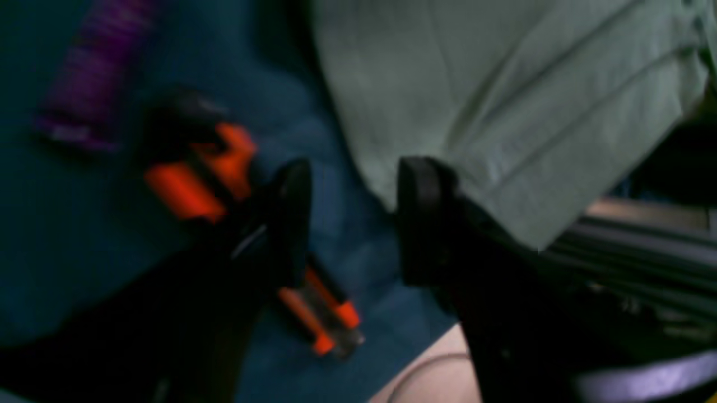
the point at (43, 90) distance from lens (meters) = 0.114
the point at (413, 352) range from camera (meters) = 0.209
the point at (43, 90) ↔ the point at (129, 127) distance (meters) = 0.030
nearest pick (the point at (633, 299), the point at (371, 360)) = point at (371, 360)
distance between the point at (389, 307) and the point at (413, 352) (meters) = 0.043
Distance (the point at (371, 360), the point at (382, 80)) (meters) = 0.171
which nearer the point at (389, 307) vs the point at (129, 127) = point at (129, 127)
the point at (382, 80) distance to camera (meters) = 0.165
